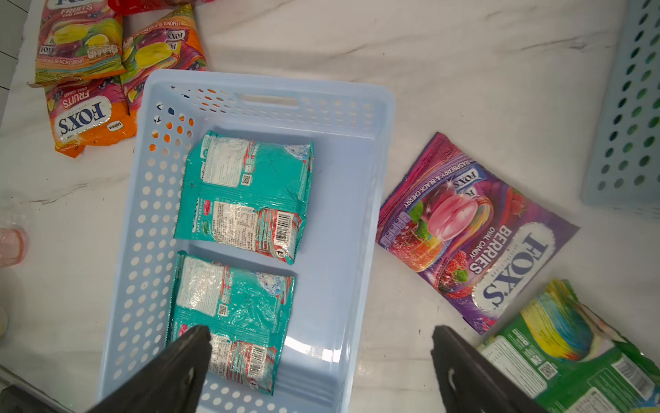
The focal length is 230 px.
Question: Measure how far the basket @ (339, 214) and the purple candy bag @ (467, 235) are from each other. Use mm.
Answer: 135 mm.

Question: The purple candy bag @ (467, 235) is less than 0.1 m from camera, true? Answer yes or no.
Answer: No.

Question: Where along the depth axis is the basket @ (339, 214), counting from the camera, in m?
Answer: 0.280 m.

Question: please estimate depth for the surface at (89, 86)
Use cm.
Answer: 33.0 cm.

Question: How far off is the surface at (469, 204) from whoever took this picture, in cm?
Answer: 23.4 cm.

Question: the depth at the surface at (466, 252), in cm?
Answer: 23.1 cm.

